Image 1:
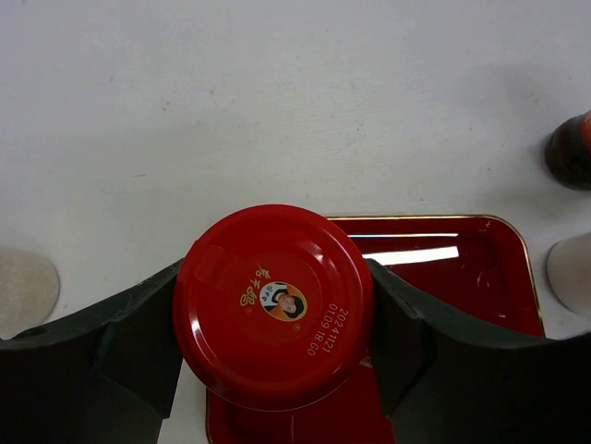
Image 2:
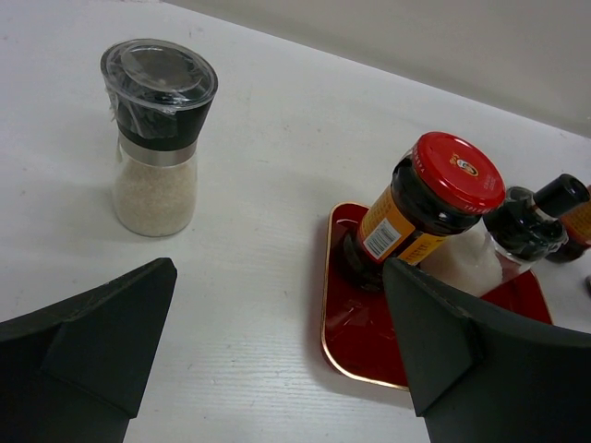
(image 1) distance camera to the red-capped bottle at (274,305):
11.5 centimeters.
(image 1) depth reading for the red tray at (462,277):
28.3 centimeters.
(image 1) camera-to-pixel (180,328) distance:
11.2 centimeters.
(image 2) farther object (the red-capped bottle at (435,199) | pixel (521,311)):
Pixel (521,311).
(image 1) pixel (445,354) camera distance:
6.9 centimeters.
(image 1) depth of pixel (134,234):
28.5 centimeters.
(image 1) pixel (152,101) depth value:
31.8 centimeters.
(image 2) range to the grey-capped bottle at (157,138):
20.7 centimeters.
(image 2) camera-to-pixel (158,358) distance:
23.7 centimeters.
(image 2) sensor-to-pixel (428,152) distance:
22.7 centimeters.
